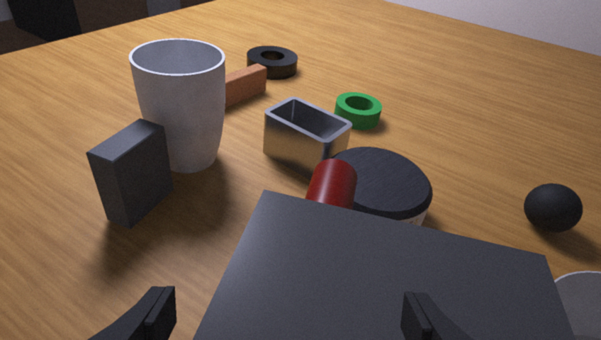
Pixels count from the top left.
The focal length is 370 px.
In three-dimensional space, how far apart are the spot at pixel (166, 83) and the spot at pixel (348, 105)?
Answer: 8.9 inches
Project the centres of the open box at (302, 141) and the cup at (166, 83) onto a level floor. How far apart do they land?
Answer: 4.1 inches
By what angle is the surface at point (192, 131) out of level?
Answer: 85 degrees
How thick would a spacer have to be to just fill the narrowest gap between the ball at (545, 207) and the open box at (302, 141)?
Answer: 6.0 inches
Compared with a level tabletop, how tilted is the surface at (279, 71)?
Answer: 90 degrees
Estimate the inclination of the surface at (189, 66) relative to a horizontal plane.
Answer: 89 degrees
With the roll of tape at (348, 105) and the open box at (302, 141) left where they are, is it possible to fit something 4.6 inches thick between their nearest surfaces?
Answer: no
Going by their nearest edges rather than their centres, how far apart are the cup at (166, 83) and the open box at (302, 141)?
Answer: 1.4 inches
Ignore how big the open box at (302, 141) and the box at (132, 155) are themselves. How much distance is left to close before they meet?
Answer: 3.6 inches
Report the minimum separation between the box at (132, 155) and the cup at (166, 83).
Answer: 0.4 inches
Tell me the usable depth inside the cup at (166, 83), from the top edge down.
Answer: 3.6 inches
